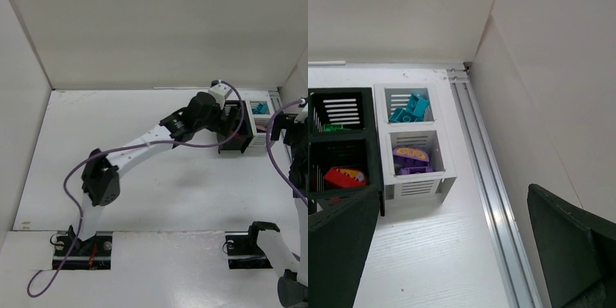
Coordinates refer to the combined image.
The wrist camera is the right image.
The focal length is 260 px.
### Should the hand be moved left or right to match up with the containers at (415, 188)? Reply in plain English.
To reach the containers at (415, 188), the hand has to go left.

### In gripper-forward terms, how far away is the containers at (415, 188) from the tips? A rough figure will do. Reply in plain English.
The approach-axis offset between the TCP and the containers at (415, 188) is 6 in.

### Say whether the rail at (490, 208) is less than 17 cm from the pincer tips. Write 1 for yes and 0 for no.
0

